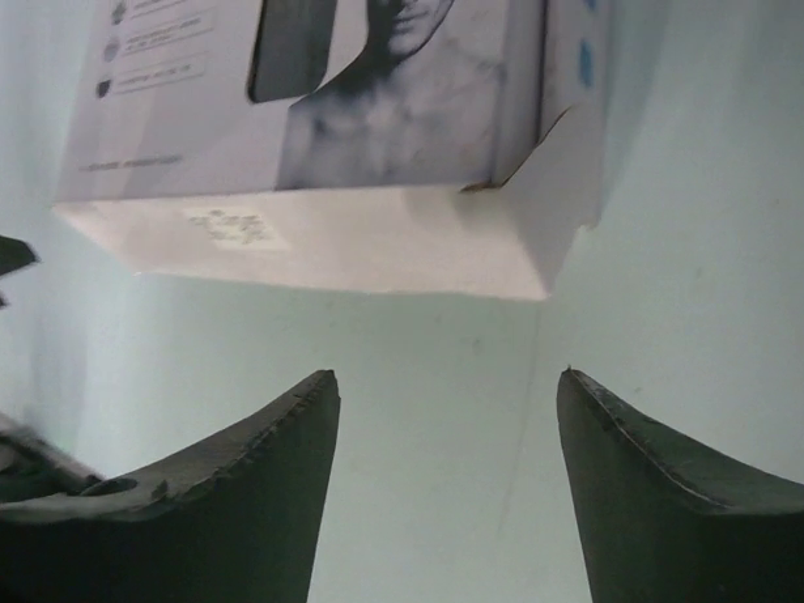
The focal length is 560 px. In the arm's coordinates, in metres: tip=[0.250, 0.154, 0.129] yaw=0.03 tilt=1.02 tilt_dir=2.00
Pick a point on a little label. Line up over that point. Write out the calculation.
Little label: at (233, 228)
Going straight down, the gripper lands at: (587, 359)
Gap right in the image ~ -0.128 m
Gap up in the image ~ 0.057 m
Image right, in the arm's axes = (cos(yaw), sin(yaw)) = (cos(0.03), sin(0.03)) = (1.000, 0.030)
Image up, in the arm's axes = (-sin(yaw), cos(yaw)) = (-0.030, 1.000)
Move = gap right * image right + gap up * image up = -0.128 * (1.000, 0.030) + 0.057 * (-0.030, 1.000) = (-0.130, 0.053) m
New position = tip + move = (0.250, 0.154) + (-0.130, 0.053) = (0.120, 0.207) m
Distance to move = sqrt((-0.130)**2 + 0.053**2) = 0.140 m
Lined up before moving (within 0.02 m)? 0.140 >= 0.02, so no
